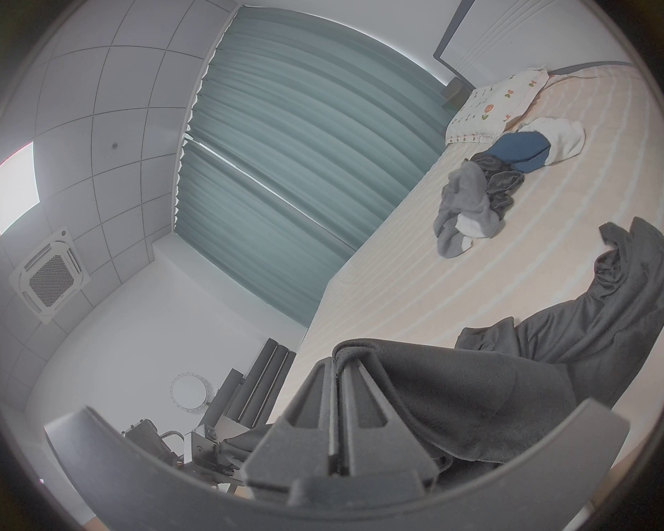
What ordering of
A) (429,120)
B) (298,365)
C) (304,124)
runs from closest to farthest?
(298,365) → (429,120) → (304,124)

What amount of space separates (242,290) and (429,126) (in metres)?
3.058

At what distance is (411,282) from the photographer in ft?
1.758

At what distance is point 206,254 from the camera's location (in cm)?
254.5

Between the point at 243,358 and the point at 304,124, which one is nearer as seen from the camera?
the point at 304,124

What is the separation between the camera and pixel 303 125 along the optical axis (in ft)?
4.354

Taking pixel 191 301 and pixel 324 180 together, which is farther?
pixel 191 301

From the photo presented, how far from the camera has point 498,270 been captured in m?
0.274

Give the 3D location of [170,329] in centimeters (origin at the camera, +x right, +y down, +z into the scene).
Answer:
(-225.0, 89.1, 191.9)

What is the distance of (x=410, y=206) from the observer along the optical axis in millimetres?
981

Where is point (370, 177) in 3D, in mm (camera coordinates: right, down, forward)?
(336, -757, 1460)

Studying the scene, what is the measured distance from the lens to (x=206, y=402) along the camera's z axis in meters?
1.682

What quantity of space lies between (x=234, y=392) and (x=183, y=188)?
274.6cm

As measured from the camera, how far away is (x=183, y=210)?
86.04 inches

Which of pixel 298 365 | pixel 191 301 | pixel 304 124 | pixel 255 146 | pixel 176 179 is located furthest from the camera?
pixel 191 301

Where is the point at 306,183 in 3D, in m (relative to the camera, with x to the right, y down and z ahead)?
(-0.237, -0.774, 1.614)

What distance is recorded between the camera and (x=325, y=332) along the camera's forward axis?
3.086 ft

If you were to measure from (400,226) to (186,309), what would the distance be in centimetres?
292.0

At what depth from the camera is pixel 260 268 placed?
7.781 ft

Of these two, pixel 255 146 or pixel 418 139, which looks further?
pixel 255 146

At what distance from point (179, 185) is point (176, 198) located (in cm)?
26.9

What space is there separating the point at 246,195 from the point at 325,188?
91.4 cm

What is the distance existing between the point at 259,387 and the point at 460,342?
2447 mm
